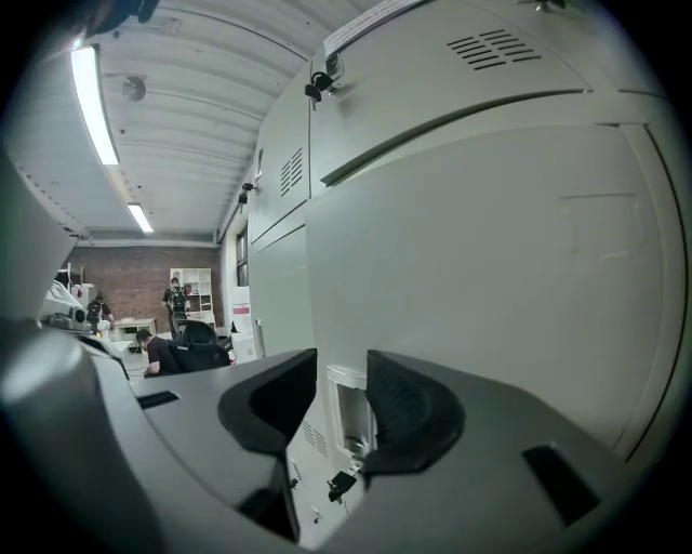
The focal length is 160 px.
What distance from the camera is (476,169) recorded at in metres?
0.075

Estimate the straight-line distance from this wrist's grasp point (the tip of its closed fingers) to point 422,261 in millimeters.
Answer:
87

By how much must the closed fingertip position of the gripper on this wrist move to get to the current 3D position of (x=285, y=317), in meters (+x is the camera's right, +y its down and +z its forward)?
(-0.085, 0.017, 0.135)

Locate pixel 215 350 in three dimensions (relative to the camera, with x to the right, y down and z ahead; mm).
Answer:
(-695, 415, 694)

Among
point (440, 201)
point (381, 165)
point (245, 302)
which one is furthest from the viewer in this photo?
point (245, 302)

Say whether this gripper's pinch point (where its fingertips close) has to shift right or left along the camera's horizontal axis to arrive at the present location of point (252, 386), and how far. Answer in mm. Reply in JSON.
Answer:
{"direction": "left", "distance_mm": 29}

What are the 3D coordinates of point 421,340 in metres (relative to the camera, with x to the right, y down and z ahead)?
(0.053, 0.047, 0.103)

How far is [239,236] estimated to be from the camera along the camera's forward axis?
11.048ft

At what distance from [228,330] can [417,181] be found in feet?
14.614

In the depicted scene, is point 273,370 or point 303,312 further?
point 303,312

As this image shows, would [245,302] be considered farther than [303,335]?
Yes

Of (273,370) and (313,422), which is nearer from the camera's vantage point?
(273,370)

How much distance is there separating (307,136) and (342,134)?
0.309 feet

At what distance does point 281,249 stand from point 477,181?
25.0 cm

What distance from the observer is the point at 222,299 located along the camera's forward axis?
3486 millimetres

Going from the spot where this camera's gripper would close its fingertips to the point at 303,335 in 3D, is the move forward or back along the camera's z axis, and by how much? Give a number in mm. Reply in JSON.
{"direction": "forward", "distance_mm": 102}

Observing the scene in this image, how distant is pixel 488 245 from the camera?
0.244 ft

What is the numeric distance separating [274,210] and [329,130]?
0.550ft

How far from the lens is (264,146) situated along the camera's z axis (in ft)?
1.148

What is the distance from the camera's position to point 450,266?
4.11 inches

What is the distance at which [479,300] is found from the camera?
0.265 feet

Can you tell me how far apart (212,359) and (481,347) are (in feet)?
3.559

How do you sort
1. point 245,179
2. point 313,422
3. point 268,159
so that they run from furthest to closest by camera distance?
1. point 245,179
2. point 268,159
3. point 313,422

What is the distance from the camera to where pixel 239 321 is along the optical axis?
54.01 inches

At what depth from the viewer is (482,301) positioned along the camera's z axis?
0.084 metres

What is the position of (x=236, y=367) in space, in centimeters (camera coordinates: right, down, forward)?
(-5.3, 4.6, 6.4)

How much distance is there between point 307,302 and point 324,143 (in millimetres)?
198
